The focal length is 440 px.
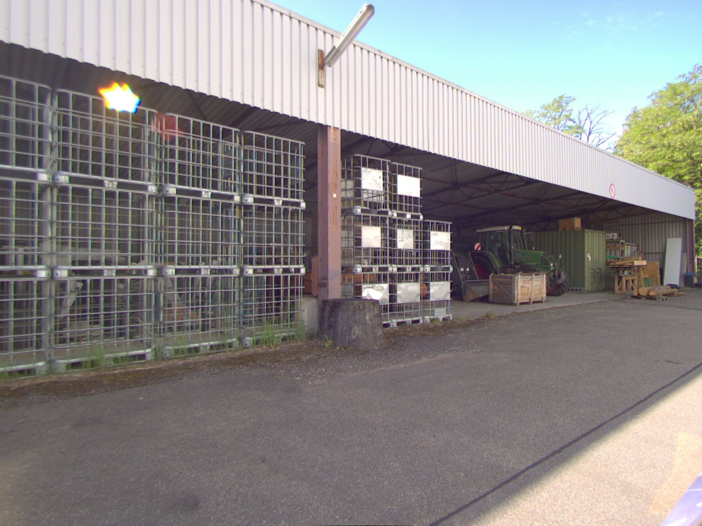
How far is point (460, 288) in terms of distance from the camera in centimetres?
1612

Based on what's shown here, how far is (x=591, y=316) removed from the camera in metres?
11.2

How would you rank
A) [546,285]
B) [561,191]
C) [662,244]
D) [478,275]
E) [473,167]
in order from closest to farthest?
[546,285] → [478,275] → [473,167] → [561,191] → [662,244]

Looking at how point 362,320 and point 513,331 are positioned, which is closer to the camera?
point 362,320

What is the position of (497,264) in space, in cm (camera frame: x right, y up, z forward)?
(615, -4, 1807)

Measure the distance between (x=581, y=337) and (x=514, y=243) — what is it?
10141 mm

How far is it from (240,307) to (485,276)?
1307 cm

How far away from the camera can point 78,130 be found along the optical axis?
6522mm

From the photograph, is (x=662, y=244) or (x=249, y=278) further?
(x=662, y=244)

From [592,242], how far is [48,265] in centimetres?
2081

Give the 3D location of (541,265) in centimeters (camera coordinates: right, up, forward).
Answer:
(756, -11, 1703)

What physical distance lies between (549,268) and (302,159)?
12876mm

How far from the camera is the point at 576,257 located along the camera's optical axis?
20.0 metres

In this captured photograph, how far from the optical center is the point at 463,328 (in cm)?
932

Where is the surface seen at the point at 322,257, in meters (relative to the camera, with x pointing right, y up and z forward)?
(-0.55, 0.11, 8.49)

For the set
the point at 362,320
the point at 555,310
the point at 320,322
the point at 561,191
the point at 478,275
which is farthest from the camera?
the point at 561,191

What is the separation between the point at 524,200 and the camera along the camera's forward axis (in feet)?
84.2

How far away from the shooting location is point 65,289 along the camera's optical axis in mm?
6796

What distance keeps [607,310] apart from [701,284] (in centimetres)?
1694

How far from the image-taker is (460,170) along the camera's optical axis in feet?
60.1

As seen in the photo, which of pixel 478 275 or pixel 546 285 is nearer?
pixel 546 285

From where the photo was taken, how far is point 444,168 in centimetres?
1781

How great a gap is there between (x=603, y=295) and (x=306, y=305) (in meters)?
14.6
